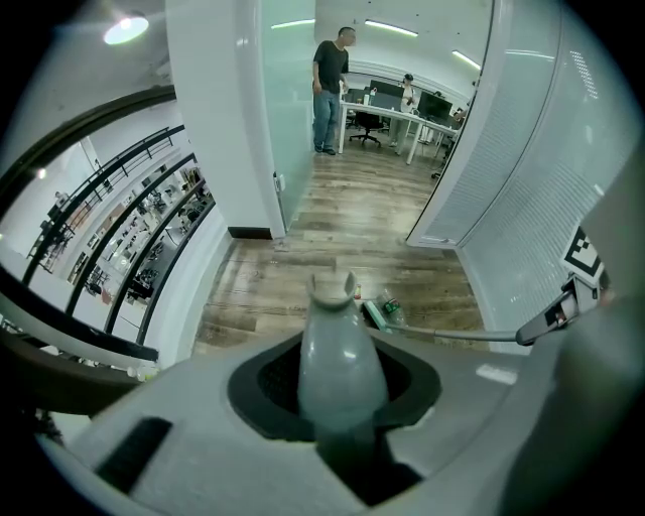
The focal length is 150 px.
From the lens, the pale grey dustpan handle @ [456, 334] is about 25.1 centimetres away.
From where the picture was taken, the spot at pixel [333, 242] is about 100.2 centimetres away.
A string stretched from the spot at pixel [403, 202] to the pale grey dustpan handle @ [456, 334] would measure 141.9 centimetres.
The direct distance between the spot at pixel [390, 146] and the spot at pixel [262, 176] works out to 345.8 centimetres.
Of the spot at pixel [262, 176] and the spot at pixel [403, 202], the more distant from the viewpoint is the spot at pixel [403, 202].
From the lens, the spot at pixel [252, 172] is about 63.1 centimetres away.
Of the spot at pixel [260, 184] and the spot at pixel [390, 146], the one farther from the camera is the spot at pixel [390, 146].
